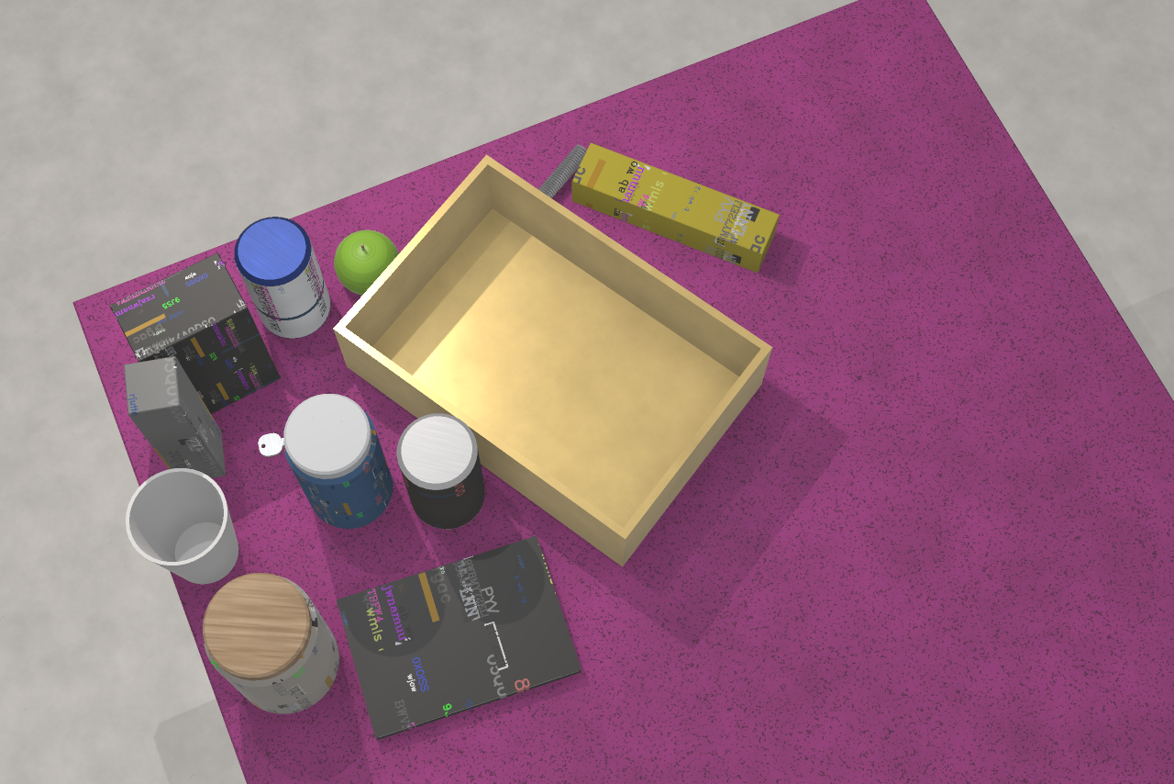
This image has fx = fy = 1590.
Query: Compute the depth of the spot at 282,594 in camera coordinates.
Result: 1.23 m.
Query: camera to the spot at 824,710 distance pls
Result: I'd say 1.35 m.
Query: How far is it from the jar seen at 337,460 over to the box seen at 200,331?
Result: The distance is about 0.16 m.
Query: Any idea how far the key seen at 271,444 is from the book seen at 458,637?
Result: Around 0.25 m, point to point.
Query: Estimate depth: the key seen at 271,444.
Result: Estimated at 1.43 m.
